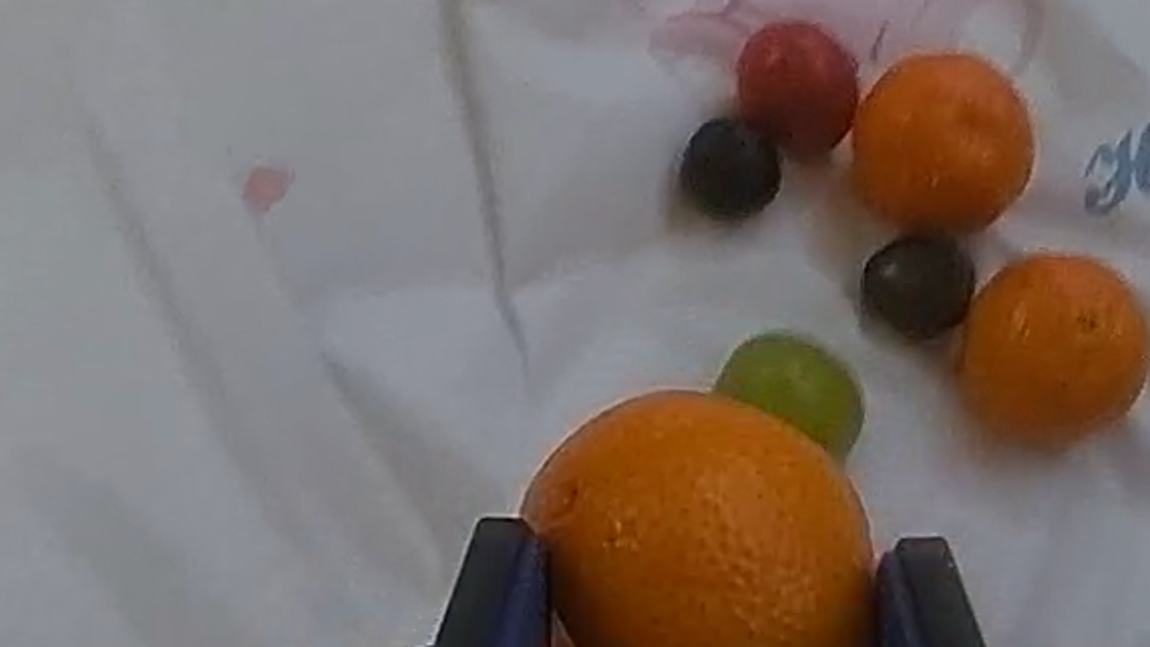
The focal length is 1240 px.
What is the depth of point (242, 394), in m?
0.241
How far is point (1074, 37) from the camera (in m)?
0.319
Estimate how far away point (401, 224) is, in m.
0.268
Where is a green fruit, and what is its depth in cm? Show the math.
Position in the image: (783, 374)
Opposite edges: (735, 350), (861, 419)
Size in pixels = sqrt((861 - 735)^2 + (419 - 350)^2) = 144 px
Physical size ≈ 3.0 cm
Depth = focal length * physical size / size in pixels = 1240 * 3.0 / 144 = 25.8 cm
